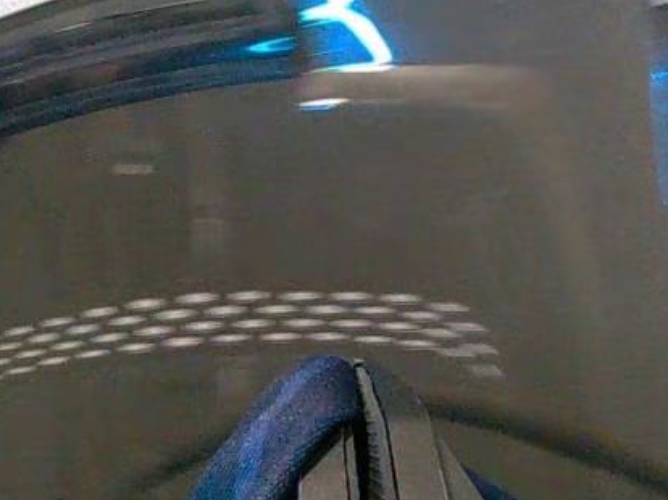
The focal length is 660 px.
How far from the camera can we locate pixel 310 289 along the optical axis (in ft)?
1.005

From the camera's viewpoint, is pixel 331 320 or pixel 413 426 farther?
pixel 331 320

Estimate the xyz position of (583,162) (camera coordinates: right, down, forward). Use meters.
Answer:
(0.101, -0.035, 0.281)

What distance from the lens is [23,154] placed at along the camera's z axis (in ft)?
1.065

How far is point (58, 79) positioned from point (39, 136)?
0.097 feet

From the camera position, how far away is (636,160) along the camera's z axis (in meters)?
0.278

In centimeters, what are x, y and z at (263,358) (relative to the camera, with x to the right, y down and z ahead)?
(-3.4, 5.3, 31.2)

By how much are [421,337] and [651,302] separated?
0.306ft

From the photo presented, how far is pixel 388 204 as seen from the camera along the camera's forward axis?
0.297m

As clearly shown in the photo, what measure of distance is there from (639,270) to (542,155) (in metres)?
0.061

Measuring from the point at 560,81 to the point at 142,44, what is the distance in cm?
18.7

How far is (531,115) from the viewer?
0.283m

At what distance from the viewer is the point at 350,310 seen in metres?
0.303

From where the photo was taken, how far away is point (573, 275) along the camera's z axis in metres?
0.283

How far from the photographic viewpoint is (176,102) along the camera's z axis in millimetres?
309

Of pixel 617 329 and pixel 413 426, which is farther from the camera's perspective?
pixel 617 329

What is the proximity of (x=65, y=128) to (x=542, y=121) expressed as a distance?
0.731 feet

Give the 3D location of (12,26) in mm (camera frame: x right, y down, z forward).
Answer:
(-160, -111, 319)

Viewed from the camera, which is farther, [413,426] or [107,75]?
[107,75]

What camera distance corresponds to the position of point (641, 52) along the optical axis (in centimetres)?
27.7

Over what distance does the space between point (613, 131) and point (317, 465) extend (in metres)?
0.242
